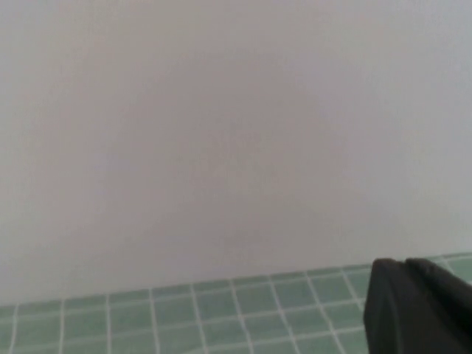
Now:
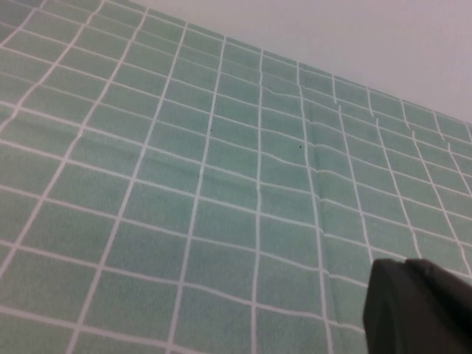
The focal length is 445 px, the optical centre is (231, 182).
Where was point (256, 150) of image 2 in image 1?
out of view
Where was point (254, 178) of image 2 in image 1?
out of view
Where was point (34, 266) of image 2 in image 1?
out of view
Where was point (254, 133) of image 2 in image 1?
out of view
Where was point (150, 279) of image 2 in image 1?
out of view
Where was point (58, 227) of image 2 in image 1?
out of view
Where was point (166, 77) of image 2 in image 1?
out of view
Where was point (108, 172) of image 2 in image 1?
out of view
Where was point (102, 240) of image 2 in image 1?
out of view
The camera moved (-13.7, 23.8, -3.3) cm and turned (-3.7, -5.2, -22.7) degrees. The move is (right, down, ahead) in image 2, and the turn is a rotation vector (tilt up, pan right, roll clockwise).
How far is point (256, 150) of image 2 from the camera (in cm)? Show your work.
In image 1: out of view, so can't triangulate
Estimated depth ≈ 46.5 cm
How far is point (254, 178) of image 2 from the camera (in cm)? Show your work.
In image 1: out of view, so can't triangulate
Estimated depth ≈ 42.7 cm
